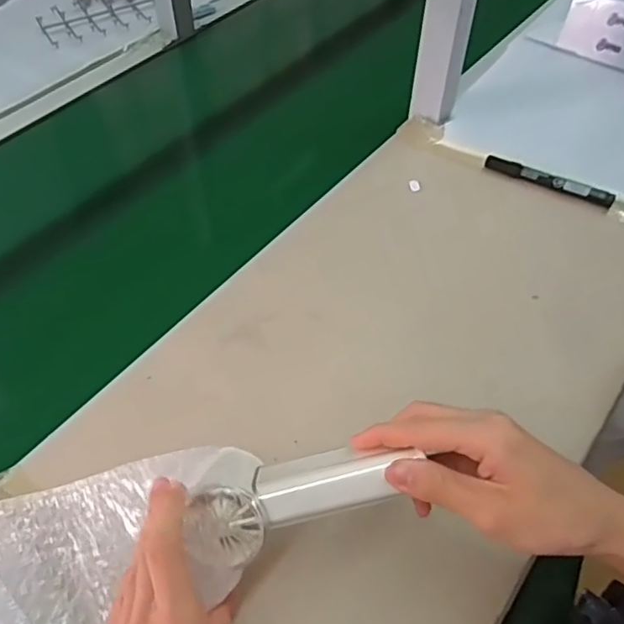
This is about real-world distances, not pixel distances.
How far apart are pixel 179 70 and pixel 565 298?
26.15 inches

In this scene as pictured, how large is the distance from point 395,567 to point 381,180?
41.9 cm

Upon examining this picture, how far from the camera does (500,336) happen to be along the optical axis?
534 mm

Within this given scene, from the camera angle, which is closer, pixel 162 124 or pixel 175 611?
pixel 175 611

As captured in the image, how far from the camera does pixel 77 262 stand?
0.673 m

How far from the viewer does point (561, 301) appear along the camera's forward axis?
1.820ft

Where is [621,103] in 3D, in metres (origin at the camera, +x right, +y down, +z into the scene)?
(0.350, -0.237, 0.719)

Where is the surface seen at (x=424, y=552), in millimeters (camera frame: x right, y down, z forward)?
(75, 167, 404)

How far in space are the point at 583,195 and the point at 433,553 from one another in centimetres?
41.6

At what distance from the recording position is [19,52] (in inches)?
33.71

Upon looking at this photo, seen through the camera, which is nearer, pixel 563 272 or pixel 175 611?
pixel 175 611

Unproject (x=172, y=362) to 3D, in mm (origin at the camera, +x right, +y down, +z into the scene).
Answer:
(-126, 46, 503)

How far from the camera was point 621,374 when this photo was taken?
1.640ft

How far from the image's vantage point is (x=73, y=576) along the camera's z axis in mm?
366

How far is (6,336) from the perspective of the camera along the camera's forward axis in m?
0.613

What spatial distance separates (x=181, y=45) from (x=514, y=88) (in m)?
0.487

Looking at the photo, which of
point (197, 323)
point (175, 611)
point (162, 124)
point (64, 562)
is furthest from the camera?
point (162, 124)

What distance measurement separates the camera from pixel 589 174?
0.722 metres

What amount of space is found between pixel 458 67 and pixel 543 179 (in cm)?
16.1

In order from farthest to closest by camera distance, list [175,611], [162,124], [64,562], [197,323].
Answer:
[162,124]
[197,323]
[64,562]
[175,611]

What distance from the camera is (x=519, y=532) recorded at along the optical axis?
30.8cm

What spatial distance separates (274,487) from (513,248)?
36.9 cm
